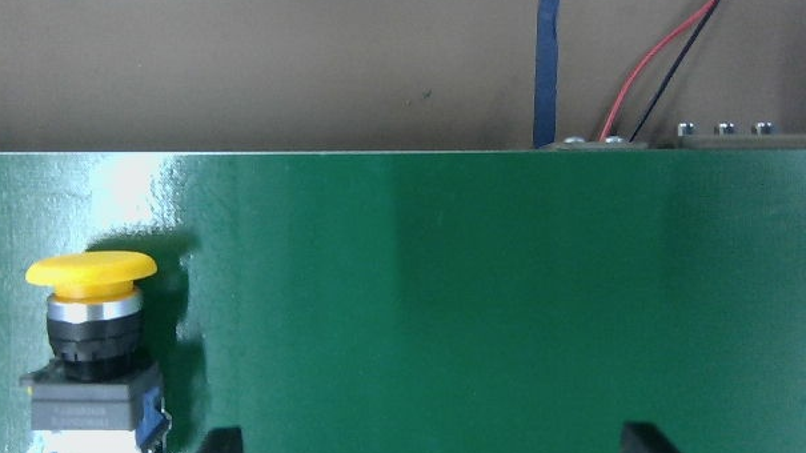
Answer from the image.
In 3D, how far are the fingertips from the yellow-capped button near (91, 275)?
approximately 12.4 cm

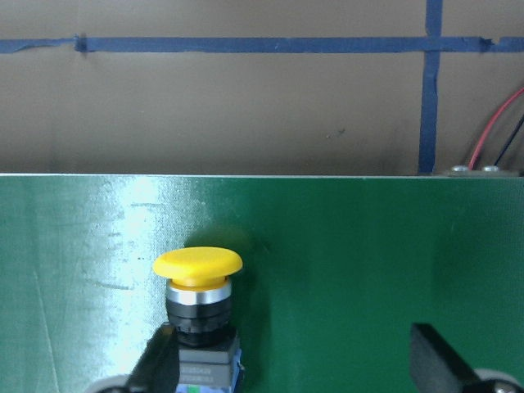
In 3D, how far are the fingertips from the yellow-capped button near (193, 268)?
approximately 5.1 cm

